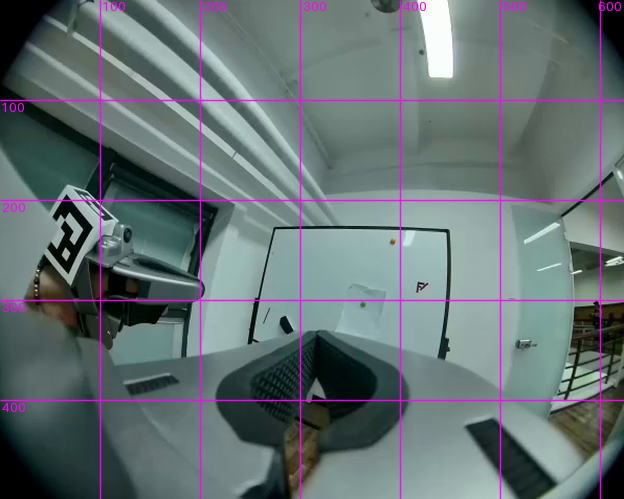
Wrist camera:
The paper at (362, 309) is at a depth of 810 mm.
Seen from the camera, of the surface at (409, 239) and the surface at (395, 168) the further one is the surface at (395, 168).
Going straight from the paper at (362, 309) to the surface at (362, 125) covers 2250 mm.
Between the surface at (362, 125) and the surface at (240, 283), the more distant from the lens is the surface at (362, 125).
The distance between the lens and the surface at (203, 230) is 1158 mm.
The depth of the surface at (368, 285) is 832 mm.
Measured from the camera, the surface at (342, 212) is 1865 mm away.
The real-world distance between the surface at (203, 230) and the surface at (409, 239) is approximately 1488 mm.
